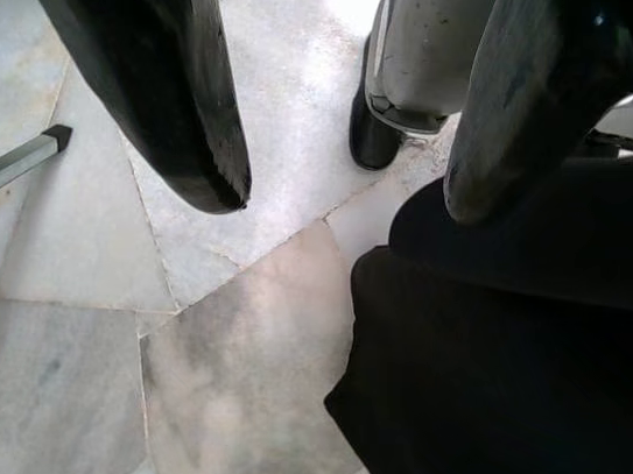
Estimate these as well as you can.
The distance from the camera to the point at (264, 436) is 24 in.
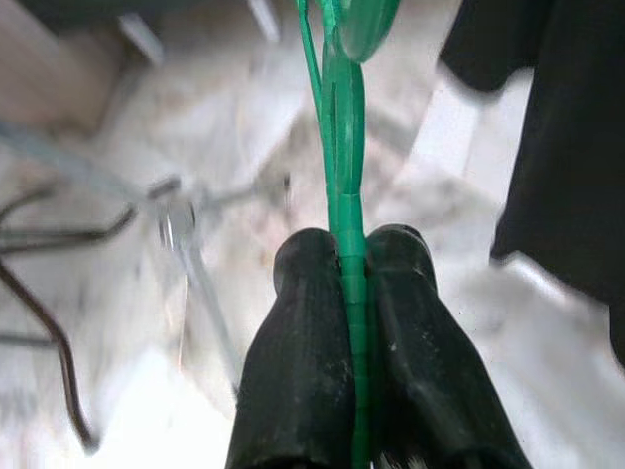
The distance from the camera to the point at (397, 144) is 33 in.
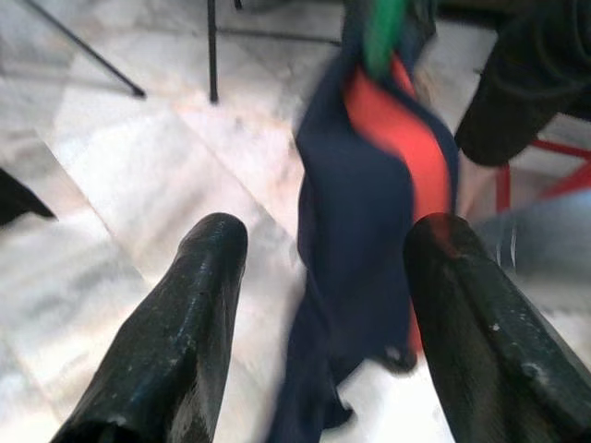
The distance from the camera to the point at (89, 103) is 40 in.
